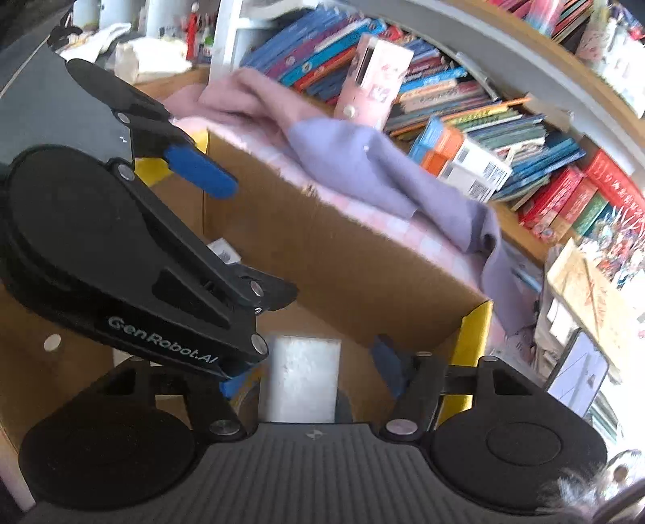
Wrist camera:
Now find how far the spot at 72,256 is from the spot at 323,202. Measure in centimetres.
15.8 cm.
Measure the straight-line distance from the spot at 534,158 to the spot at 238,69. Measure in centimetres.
51.5 cm.
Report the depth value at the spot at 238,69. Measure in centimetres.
42.7 cm.
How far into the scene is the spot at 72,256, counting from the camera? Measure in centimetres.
4.8 cm.
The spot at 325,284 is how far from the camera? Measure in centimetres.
23.5 cm.
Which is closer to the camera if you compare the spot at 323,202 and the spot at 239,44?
The spot at 323,202.
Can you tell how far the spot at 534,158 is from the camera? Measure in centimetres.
36.3 cm.
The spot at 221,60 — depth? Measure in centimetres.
46.4 cm.
